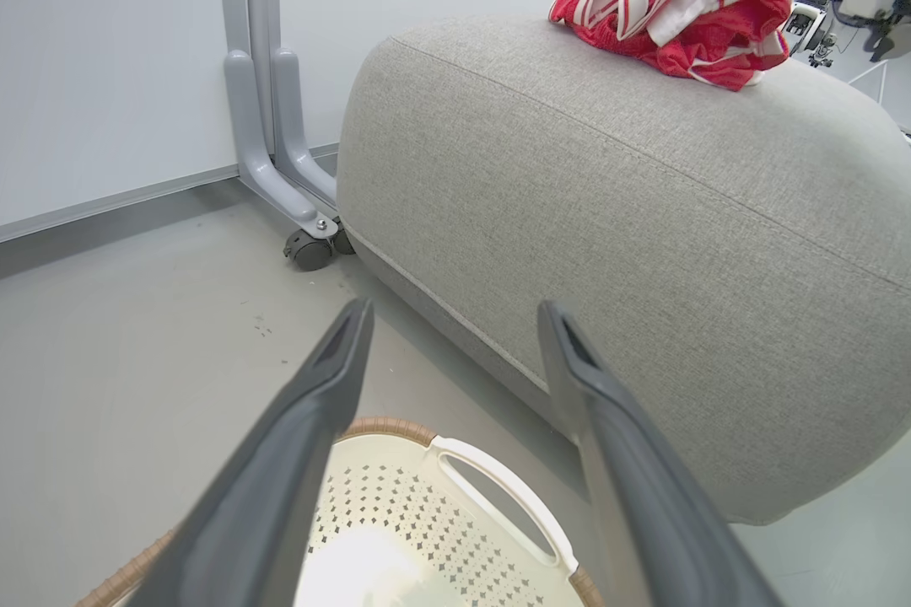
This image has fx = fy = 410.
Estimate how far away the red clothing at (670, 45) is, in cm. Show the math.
Real size ≈ 15.4 cm
Endpoints: (592, 45), (787, 45)
Size in pixels = 787 − 592 = 195 px
Distance from the camera = focal length × real size ÷ size in pixels = 410 × 15.4 ÷ 195 = 32.4 cm
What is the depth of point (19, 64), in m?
0.38
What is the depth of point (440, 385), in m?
0.50
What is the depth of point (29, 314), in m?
0.45
